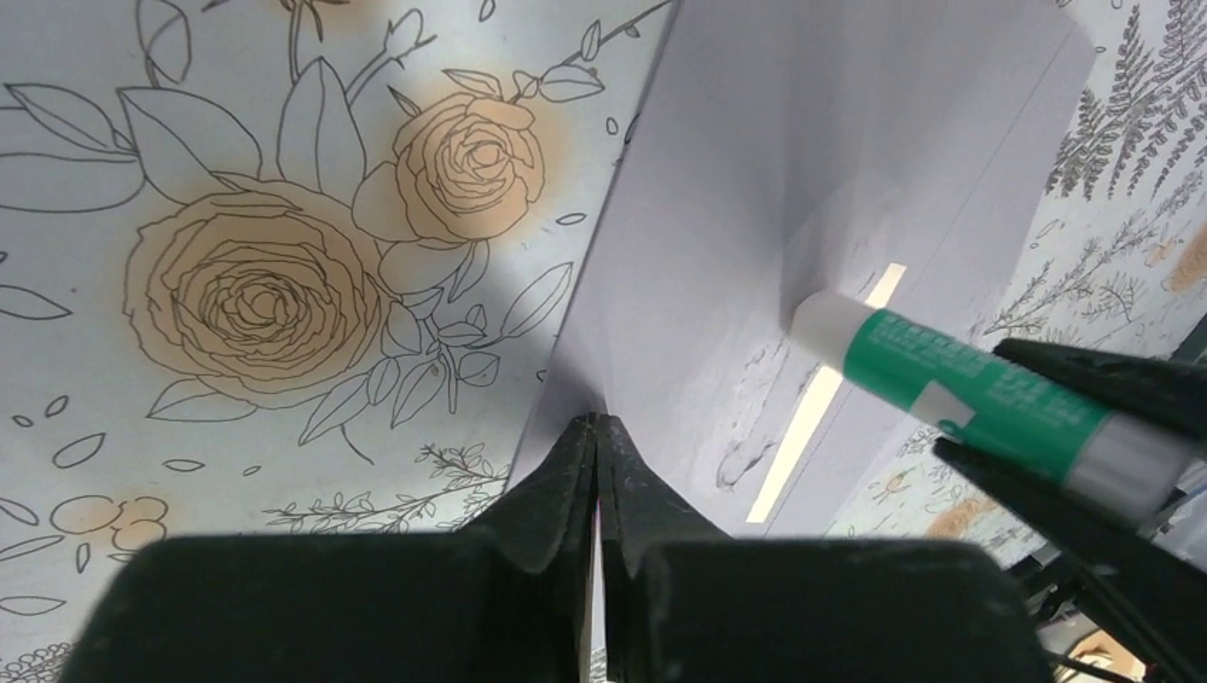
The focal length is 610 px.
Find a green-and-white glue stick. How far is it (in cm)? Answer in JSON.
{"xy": [1004, 411], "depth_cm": 11.6}
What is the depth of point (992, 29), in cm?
14.3
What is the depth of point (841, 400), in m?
0.198
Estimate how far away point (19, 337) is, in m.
0.089
